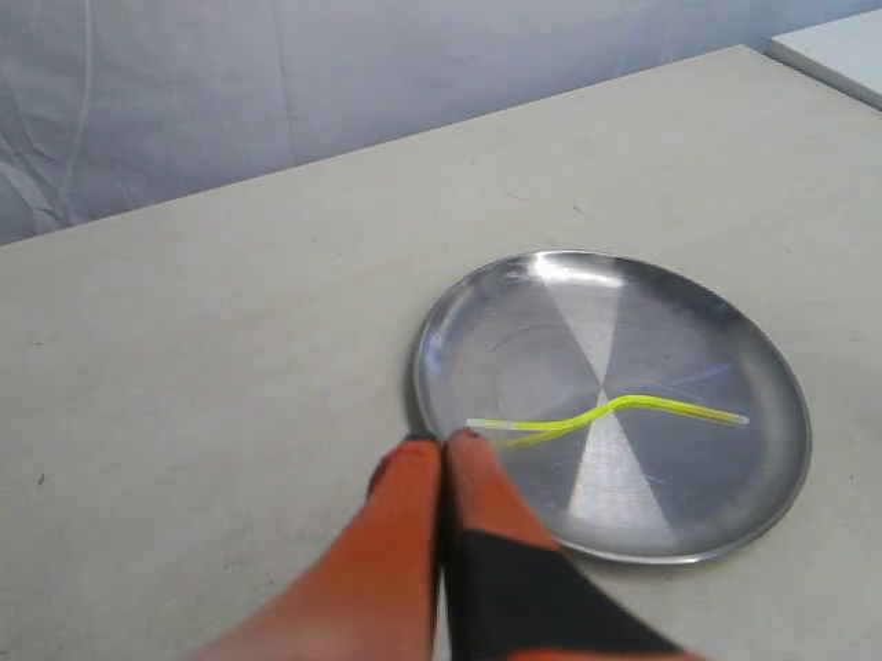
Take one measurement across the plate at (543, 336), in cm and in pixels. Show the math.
Physical size ≈ 25.8 cm
Edges: (472, 273), (768, 528)
Apparent size = √((768 - 472)² + (528 - 273)²) = 391 px
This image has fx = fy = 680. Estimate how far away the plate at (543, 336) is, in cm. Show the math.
Distance from the camera = focal length × physical size / apparent size = 680 × 25.8 / 391 = 44.9 cm
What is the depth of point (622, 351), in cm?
49.2
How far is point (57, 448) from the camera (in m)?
0.41
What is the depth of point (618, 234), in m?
0.60
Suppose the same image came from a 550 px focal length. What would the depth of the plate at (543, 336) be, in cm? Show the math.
Distance from the camera = focal length × physical size / apparent size = 550 × 25.8 / 391 = 36.3 cm
